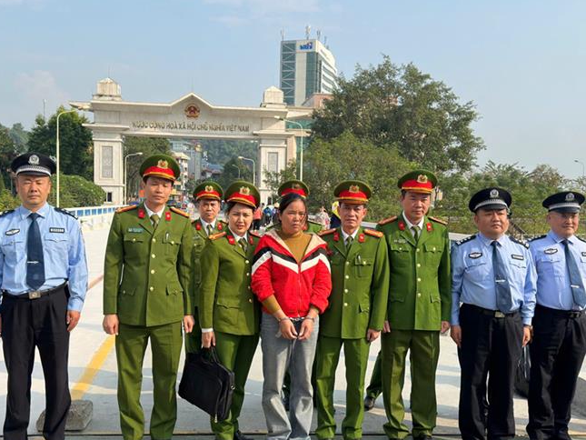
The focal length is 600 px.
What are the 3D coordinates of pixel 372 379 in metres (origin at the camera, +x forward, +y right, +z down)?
(5.09, 0.68, 1.36)

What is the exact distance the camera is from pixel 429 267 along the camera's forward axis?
14.0 ft

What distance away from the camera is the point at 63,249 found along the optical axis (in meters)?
3.96

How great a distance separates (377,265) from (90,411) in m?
2.44

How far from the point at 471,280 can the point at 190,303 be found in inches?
78.8

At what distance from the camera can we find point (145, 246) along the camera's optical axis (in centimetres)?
402

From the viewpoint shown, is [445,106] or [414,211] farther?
[445,106]

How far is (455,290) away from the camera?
4.37 metres

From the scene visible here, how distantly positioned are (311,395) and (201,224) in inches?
93.6

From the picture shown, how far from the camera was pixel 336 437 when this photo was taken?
4.42m

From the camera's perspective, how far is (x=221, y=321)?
4.04m

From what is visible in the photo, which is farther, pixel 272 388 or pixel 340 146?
pixel 340 146

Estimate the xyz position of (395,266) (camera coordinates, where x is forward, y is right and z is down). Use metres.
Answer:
(4.29, 0.73, 0.34)

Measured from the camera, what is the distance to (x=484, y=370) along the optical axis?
4.27 meters

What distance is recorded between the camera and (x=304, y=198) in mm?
4242

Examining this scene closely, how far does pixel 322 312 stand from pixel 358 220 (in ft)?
2.29

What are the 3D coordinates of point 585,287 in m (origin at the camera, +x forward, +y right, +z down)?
(4.45, 2.14, 0.50)

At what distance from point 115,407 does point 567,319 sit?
141 inches

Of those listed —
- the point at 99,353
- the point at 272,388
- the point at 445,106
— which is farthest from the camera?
the point at 445,106

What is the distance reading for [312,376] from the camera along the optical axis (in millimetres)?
4291

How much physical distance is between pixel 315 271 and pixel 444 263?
3.25 feet

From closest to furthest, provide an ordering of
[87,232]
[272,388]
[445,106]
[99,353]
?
[272,388] < [99,353] < [87,232] < [445,106]

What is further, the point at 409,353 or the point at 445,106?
the point at 445,106
